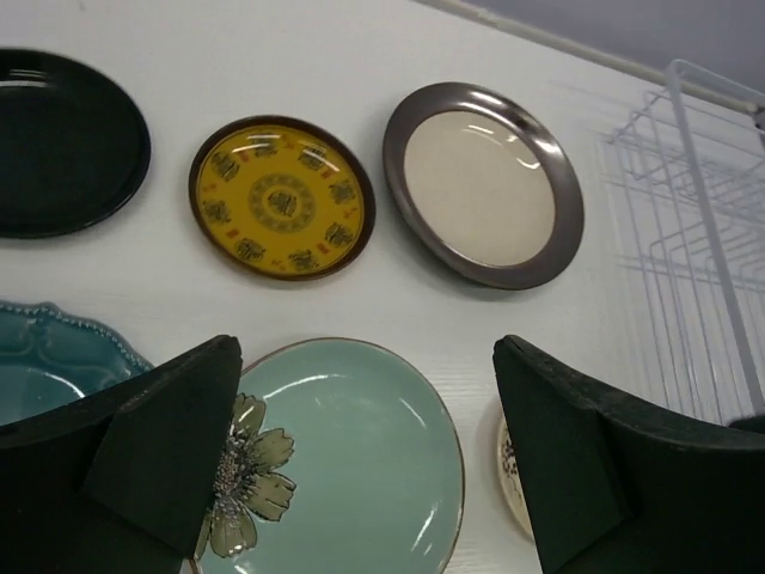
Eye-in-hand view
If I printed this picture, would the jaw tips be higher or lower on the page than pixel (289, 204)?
Lower.
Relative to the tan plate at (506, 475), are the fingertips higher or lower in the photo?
Higher.
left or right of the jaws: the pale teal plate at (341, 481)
left
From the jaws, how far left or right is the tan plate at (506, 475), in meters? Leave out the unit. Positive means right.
+0.105
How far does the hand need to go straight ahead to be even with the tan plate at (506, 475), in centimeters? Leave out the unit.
4.3
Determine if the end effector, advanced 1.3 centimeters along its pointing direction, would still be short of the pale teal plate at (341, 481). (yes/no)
Yes.
